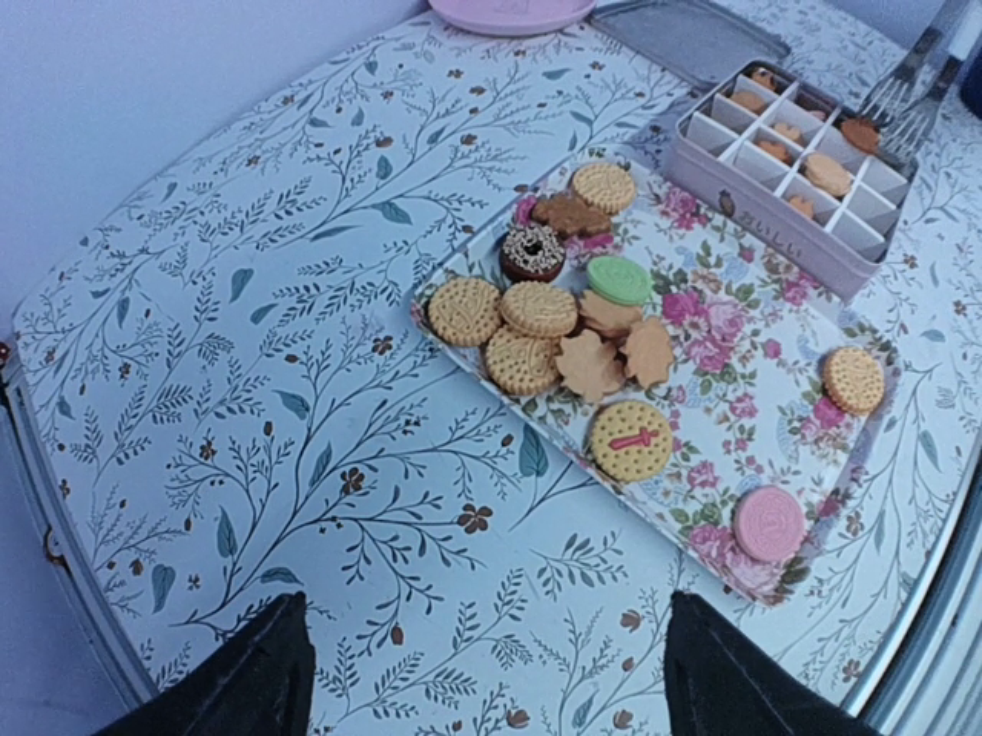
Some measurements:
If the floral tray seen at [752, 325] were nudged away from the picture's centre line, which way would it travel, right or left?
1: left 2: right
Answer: 2
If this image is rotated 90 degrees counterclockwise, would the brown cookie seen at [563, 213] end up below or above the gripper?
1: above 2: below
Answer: 1
